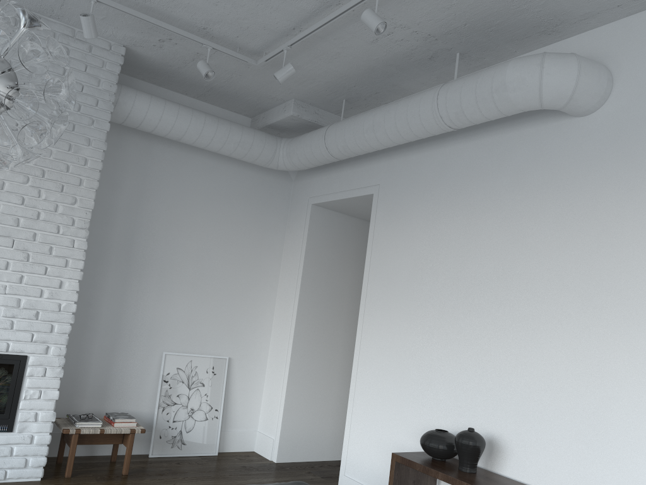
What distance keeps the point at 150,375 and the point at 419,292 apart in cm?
252

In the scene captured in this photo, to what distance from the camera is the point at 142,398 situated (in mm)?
4868

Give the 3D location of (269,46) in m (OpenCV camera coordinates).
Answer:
(-0.38, -1.40, 4.01)

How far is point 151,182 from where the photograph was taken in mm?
4981

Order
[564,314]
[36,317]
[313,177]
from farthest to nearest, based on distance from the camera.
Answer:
[313,177], [36,317], [564,314]

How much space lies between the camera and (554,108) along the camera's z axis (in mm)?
3157

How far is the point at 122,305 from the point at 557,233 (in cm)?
350

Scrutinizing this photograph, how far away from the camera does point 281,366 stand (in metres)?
5.36

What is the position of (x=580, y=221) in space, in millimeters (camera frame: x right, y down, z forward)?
(1431, -114, 3113)

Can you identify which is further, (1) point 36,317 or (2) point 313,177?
(2) point 313,177

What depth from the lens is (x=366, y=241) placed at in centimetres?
584

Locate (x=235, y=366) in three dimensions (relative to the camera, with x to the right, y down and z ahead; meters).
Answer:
(-0.84, 1.19, 5.38)

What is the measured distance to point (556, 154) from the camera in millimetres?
3317

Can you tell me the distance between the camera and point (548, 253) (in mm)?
3236

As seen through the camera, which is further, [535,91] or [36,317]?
[36,317]

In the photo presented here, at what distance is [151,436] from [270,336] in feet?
4.70

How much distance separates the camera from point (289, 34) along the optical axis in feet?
12.5

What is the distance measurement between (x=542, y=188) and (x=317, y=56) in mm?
1846

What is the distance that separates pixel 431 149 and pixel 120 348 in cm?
306

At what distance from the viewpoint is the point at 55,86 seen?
5.68ft

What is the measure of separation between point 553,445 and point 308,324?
2.78 meters

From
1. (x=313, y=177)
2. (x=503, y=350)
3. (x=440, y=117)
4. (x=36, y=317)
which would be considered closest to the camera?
(x=503, y=350)

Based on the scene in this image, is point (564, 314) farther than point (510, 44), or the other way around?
point (510, 44)
